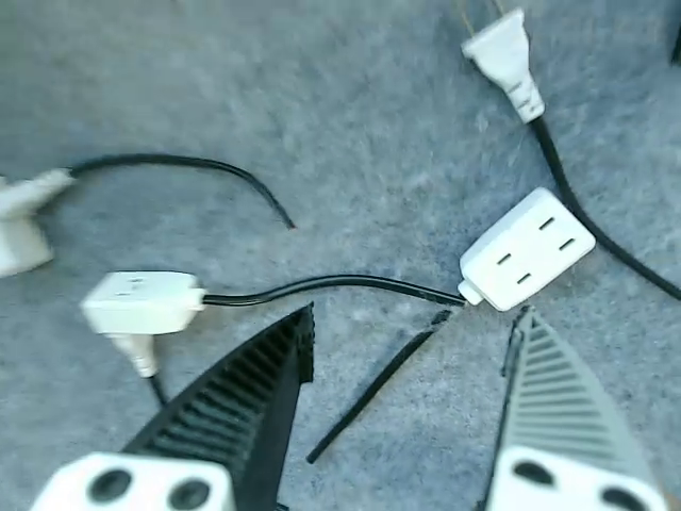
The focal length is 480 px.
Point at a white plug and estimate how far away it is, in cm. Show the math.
Position in the image: (540, 238)
Edge pixels: (468, 299), (570, 213)
Size in pixels = √((570 - 468)² + (299 - 213)²) = 133 px
Physical size ≈ 5.8 cm
Distance from the camera = focal length · physical size / size in pixels = 480 · 5.8 / 133 = 20.9 cm
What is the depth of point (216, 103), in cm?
23.1
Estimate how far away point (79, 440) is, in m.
0.290
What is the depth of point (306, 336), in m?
0.123
